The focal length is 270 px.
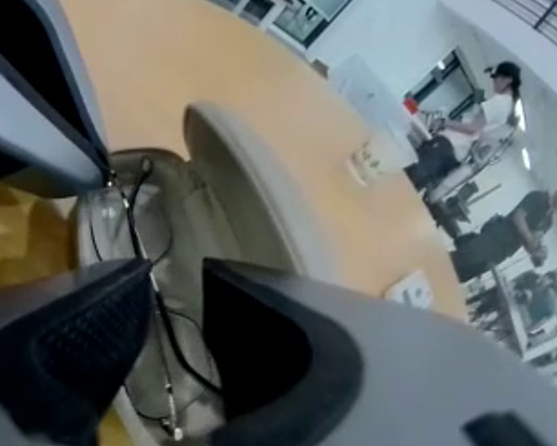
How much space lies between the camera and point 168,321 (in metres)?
0.15

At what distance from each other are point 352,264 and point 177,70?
288mm

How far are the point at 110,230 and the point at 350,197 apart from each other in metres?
0.34

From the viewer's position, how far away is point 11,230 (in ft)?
0.32

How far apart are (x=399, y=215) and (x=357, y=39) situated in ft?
14.93

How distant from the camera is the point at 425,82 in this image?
195.03 inches

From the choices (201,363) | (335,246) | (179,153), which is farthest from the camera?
(335,246)

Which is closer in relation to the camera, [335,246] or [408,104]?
[335,246]

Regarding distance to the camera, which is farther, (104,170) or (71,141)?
(104,170)

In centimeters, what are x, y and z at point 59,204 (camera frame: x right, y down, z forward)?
(-11.7, -0.2, 12.1)

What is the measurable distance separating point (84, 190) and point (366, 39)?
5.05 meters

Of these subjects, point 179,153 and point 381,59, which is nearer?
point 179,153

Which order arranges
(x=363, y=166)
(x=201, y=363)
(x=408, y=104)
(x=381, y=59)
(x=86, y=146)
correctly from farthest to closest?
(x=381, y=59) > (x=408, y=104) > (x=363, y=166) > (x=201, y=363) > (x=86, y=146)

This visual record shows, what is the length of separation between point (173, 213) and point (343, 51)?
16.104 feet

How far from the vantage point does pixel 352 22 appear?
3681 millimetres

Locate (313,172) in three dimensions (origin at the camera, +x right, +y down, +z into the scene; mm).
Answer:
(46, -62, 362)

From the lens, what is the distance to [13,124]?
0.162 ft

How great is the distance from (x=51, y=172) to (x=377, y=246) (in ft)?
1.29

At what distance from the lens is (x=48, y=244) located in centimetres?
11.2

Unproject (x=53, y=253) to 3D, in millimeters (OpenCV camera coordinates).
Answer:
(-110, 24, 114)

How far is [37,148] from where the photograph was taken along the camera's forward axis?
5.9 cm

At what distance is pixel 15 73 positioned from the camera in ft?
0.16

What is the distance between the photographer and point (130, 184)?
0.14 metres
